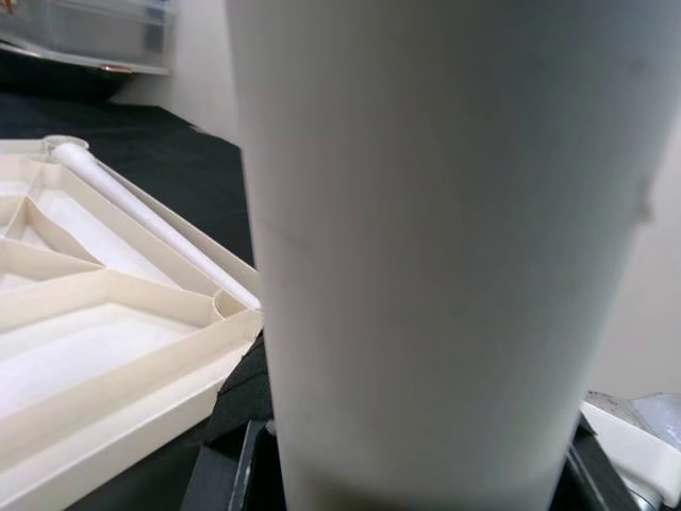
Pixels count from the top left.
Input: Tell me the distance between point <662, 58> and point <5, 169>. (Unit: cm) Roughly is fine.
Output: 63 cm
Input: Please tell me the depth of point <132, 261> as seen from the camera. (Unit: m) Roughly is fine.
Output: 0.43 m
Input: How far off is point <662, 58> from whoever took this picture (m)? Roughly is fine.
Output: 0.04 m
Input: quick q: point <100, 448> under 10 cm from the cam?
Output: no
